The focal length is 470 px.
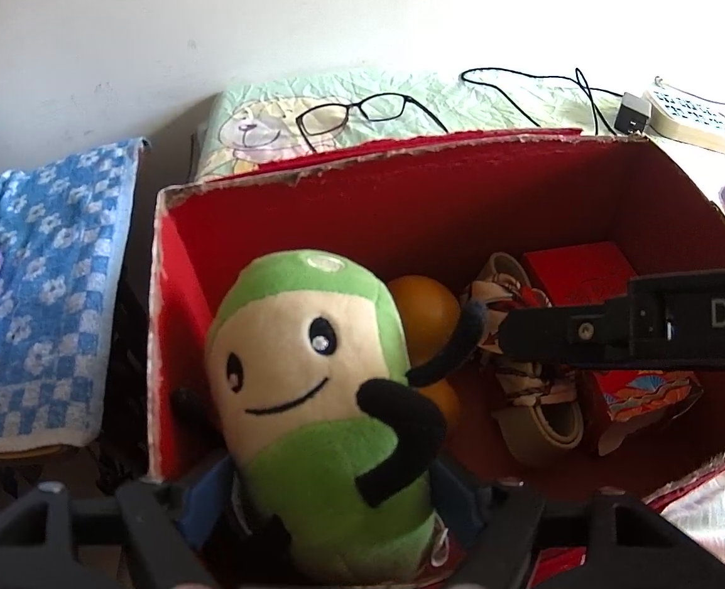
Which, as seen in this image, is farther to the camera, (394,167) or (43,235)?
(43,235)

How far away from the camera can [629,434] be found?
9.81 inches

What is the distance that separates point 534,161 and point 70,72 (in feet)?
1.98

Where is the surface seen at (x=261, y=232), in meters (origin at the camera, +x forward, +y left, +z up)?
(0.240, 0.053, 0.033)

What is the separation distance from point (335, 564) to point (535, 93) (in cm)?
60.6

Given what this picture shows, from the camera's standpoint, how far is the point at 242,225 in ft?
0.77

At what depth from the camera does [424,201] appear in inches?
9.95

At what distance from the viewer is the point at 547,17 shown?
1.820 ft

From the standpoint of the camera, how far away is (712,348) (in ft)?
0.25

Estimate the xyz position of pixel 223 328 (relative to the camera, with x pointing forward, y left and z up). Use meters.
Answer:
(0.157, 0.048, -0.011)

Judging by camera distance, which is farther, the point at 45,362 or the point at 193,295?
the point at 45,362

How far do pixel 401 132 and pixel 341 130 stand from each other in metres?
0.06

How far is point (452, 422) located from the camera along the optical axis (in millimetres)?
238

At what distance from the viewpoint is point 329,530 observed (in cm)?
11.9

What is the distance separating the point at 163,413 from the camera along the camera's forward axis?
140 millimetres

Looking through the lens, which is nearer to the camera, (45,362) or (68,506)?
(68,506)

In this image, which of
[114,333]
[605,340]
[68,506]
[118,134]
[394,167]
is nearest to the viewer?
[68,506]

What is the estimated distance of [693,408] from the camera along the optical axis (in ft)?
0.78

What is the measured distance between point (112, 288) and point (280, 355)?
30.6cm

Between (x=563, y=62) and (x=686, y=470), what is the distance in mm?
615

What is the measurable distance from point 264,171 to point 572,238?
0.21 metres

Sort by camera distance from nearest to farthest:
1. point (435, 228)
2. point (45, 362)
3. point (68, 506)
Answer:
point (68, 506)
point (435, 228)
point (45, 362)

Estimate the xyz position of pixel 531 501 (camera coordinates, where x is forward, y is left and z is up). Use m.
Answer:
(0.087, -0.036, -0.042)
